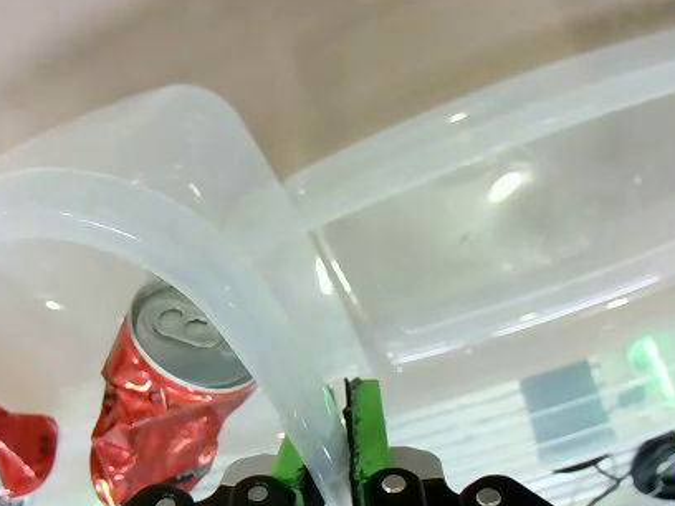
depth of the point at [348, 262]
[centimeters]
Answer:
36.5
What distance is the point at [460, 126] from the camera at in centimeters?
Answer:
30.8
how far away is the point at [429, 364] from the camera in this shot
[centimeters]
Answer:
41.1
How far does the camera sit from the point at [477, 243] in centimeters?
Answer:
35.6
Are the camera and the point at [591, 63] separated by more than 40 centimeters? (Y/N)
Answer:
N
